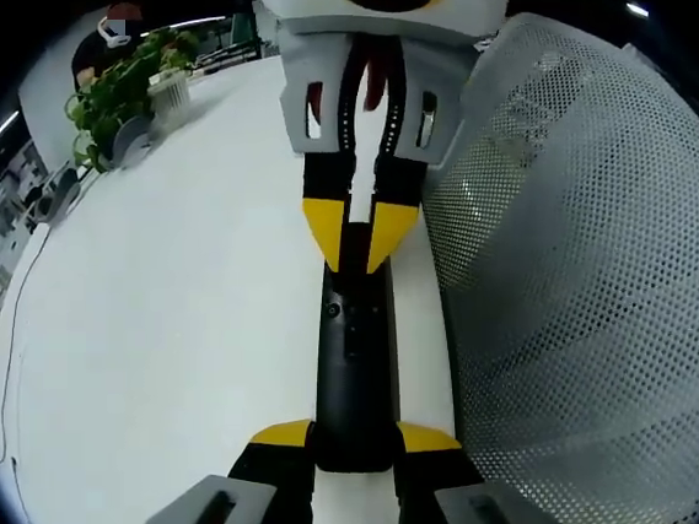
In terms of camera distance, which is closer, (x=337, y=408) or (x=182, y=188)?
(x=337, y=408)

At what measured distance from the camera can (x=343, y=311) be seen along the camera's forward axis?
0.13 meters

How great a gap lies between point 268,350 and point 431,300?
0.10 meters

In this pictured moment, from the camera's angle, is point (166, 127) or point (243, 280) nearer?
point (243, 280)

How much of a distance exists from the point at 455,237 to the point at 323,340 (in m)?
0.12

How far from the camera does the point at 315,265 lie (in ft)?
0.57

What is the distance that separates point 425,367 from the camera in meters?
0.13

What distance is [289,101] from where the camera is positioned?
9.4 centimetres

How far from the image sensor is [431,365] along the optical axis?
0.427ft

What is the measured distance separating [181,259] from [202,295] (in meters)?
0.05

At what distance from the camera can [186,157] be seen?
300 mm

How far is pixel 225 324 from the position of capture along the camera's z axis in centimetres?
14.9

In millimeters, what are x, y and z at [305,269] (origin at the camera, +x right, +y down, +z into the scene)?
(-29, 5, 171)

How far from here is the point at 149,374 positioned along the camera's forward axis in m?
0.13

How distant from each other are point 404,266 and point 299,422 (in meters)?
0.12

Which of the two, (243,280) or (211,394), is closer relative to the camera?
(211,394)

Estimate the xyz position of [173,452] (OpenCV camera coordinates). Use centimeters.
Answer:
(-10.9, 10.9, 9.7)

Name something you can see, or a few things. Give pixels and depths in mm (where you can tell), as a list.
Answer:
- black remote (353,371): 115 mm
- white table (184,334): 145 mm
- potted plant (123,88)
